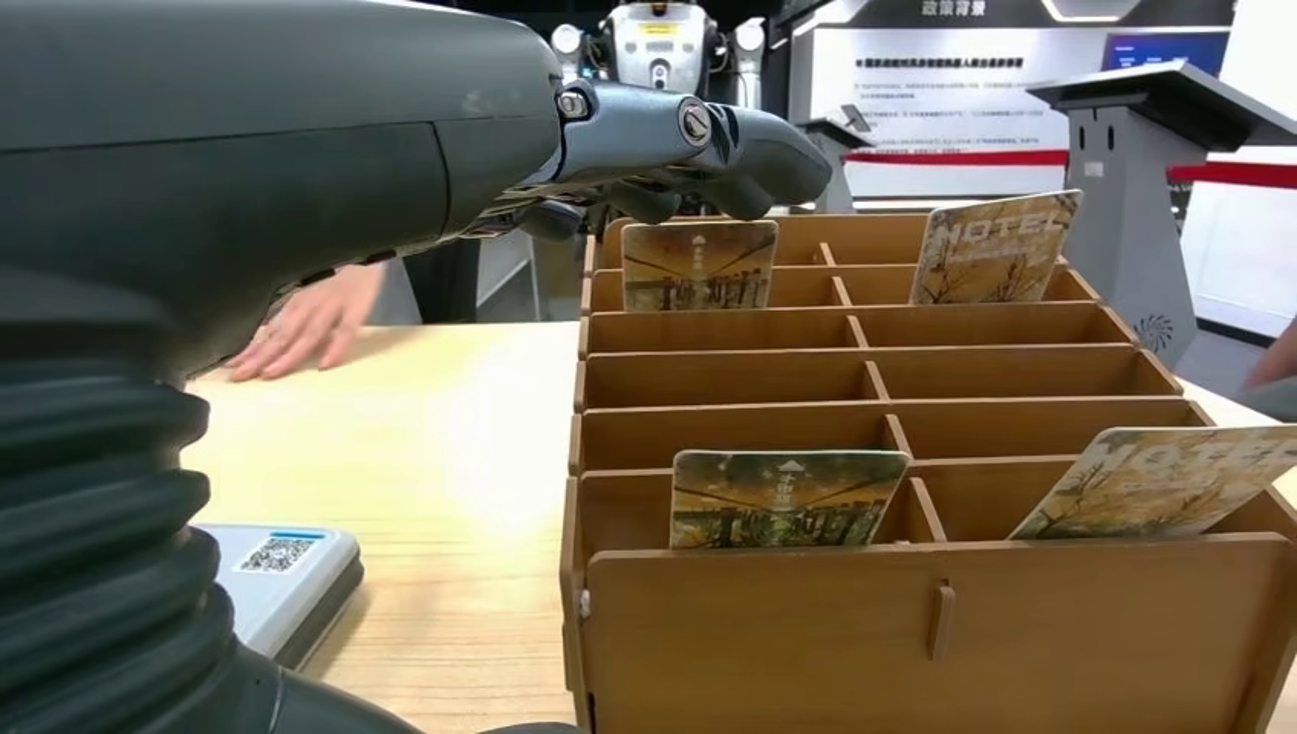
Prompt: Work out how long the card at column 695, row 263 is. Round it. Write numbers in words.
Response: five centimetres

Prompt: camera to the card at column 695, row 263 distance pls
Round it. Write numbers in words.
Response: twenty-three centimetres

